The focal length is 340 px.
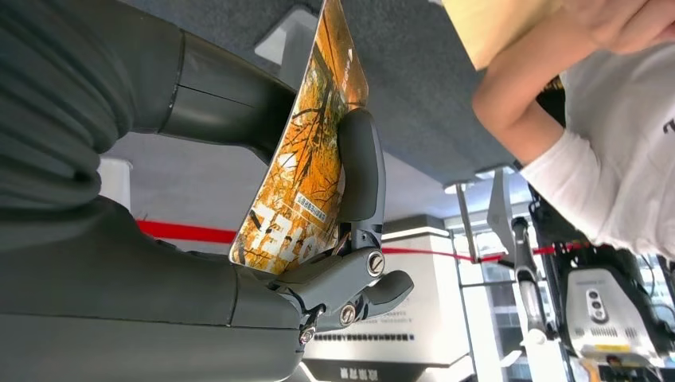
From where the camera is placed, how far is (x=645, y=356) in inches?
52.25

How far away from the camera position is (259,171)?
305.4 cm

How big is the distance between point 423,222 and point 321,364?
9.945 ft

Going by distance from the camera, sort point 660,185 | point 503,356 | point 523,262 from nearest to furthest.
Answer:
point 660,185
point 523,262
point 503,356

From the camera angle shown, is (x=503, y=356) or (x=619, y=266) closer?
(x=619, y=266)

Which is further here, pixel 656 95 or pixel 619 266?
pixel 619 266

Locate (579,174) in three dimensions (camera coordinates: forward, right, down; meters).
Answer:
(0.630, 0.452, -0.038)

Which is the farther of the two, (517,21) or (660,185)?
(660,185)

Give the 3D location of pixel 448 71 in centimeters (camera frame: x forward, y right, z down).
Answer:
(179.8, 59.0, -65.4)

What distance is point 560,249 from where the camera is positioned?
1.684m

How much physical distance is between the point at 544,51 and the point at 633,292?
1440mm

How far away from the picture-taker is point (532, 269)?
5.561ft

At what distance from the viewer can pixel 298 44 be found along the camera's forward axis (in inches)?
53.28

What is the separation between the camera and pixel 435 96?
2036mm

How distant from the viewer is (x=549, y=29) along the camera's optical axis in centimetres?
43.4

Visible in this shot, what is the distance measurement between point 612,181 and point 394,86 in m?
1.431

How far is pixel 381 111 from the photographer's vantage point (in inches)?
85.85

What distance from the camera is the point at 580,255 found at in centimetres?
161.7

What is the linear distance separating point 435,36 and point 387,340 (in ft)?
15.578

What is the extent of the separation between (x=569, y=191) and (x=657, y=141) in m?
0.148

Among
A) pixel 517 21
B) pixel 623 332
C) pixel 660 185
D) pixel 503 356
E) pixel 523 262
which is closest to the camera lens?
pixel 517 21

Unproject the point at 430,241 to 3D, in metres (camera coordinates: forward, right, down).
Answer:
(5.223, 1.427, 0.706)

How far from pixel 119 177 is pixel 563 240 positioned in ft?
9.488
